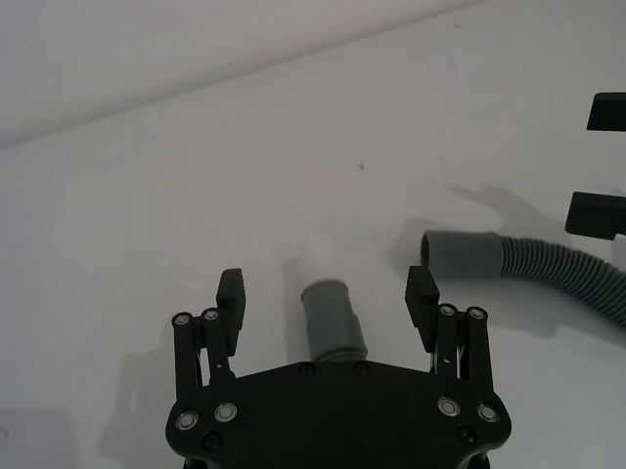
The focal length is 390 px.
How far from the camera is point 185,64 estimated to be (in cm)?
37.8

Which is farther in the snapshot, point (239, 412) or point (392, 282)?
point (392, 282)

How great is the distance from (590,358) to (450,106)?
26.2 cm

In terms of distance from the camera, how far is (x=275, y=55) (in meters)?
0.414

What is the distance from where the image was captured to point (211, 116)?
1.205ft

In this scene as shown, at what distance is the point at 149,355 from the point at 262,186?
0.151 meters

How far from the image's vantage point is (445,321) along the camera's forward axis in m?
0.133

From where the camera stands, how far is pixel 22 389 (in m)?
0.228

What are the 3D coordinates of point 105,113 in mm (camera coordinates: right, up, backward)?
(-201, 119, -371)

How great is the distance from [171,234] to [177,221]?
1.2cm

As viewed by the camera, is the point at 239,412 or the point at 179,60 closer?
the point at 239,412

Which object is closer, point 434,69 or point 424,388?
point 424,388

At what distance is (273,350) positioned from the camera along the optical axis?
0.239 metres

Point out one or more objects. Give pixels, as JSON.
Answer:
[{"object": "cuff", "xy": [331, 319]}]

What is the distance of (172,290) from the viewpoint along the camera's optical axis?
0.874ft

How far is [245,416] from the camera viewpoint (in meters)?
0.094

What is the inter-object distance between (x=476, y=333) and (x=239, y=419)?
0.080 meters

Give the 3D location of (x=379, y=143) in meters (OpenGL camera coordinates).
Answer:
(0.060, 0.083, -0.344)
